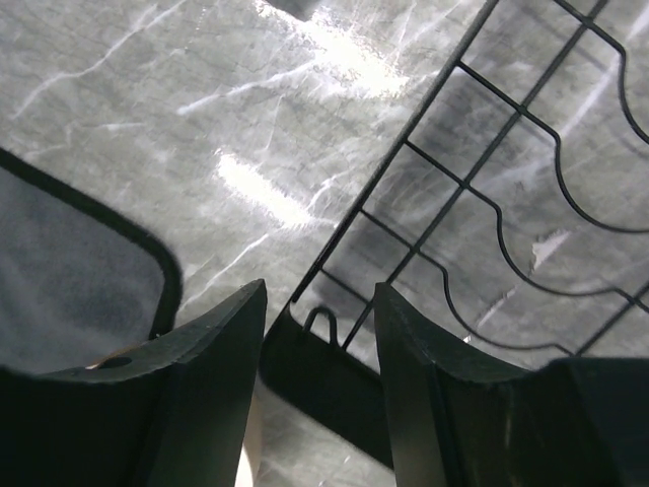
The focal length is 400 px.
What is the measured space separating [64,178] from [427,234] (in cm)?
20.9

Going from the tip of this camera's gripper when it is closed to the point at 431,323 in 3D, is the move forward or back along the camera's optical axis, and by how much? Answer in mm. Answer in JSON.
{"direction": "back", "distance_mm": 48}

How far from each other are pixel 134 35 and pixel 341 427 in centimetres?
21.1

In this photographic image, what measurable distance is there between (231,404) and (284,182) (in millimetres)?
128

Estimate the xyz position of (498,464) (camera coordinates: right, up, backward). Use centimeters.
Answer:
(1.9, -2.5, -4.5)

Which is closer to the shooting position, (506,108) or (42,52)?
(506,108)

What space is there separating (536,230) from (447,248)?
43 millimetres

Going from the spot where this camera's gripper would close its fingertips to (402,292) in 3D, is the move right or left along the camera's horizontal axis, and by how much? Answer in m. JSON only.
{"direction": "right", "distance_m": 0.043}

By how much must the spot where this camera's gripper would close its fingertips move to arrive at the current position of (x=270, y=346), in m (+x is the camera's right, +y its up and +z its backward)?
(-0.023, -0.029, -0.031)

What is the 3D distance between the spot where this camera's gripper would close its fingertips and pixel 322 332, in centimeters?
8.8

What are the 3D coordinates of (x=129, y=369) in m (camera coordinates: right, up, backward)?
(-0.035, -0.022, -0.069)

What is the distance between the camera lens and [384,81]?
184 mm

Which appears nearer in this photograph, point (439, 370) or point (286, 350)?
point (439, 370)

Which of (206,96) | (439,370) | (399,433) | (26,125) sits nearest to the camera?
(439,370)

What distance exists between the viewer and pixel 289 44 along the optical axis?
187 millimetres

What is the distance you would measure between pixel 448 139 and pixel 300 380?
0.129 metres

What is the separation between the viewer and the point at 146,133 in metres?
0.213

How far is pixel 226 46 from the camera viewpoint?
19.2cm

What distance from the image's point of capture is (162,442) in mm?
62

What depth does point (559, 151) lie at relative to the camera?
0.180 meters

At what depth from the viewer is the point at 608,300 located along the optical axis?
0.196 m

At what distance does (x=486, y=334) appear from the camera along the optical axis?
21.3cm

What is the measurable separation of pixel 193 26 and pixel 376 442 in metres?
0.209

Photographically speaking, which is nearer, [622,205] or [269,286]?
[622,205]

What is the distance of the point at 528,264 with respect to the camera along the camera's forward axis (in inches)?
7.79

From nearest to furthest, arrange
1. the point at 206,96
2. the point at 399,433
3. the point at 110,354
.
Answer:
the point at 399,433
the point at 206,96
the point at 110,354

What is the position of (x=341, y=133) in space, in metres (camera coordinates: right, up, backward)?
(0.004, 0.053, -0.195)
